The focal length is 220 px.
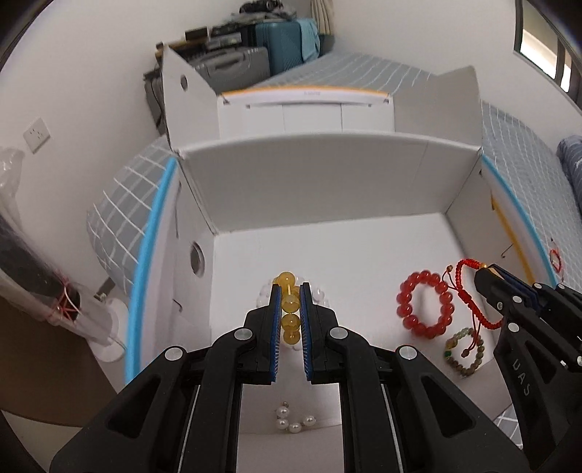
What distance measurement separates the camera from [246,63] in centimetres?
62.1

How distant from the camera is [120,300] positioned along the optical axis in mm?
754

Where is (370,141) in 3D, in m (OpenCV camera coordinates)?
(0.072, -0.087, 0.178)

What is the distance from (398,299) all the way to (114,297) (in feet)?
3.64

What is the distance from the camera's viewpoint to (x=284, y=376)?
0.18 meters

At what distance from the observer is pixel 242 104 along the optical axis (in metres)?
0.35

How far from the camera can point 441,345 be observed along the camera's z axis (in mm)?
177

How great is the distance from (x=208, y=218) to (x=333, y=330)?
20.0cm

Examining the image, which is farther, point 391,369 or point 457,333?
point 457,333

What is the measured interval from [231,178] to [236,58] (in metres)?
0.71

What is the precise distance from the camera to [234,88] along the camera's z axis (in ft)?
2.12

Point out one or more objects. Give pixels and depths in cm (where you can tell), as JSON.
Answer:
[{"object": "red bead bracelet", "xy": [425, 303]}, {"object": "yellow bracelet", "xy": [290, 309]}, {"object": "white box", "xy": [309, 174], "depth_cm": 20.5}]

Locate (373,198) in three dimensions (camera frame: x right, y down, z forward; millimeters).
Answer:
(95, -47, 240)

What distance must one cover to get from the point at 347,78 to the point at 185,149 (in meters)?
0.81

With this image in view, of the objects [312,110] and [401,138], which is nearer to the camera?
[401,138]

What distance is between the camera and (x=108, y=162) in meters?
0.59

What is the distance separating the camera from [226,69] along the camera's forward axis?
578 millimetres

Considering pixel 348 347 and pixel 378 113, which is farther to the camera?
pixel 378 113
